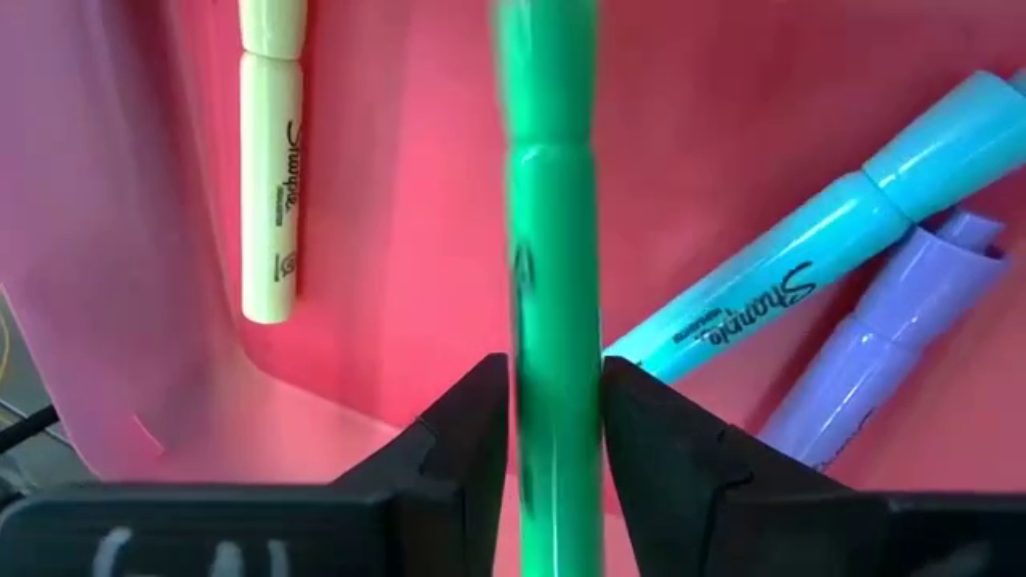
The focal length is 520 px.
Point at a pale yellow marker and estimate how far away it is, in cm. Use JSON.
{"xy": [271, 177], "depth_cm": 15.8}
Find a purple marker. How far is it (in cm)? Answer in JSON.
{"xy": [874, 369], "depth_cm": 11.8}
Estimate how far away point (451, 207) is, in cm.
15.7
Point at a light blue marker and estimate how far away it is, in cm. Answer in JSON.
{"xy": [818, 273], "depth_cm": 10.9}
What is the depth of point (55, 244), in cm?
14.7
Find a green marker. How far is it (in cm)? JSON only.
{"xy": [552, 241], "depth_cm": 9.0}
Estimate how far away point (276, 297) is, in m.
0.178
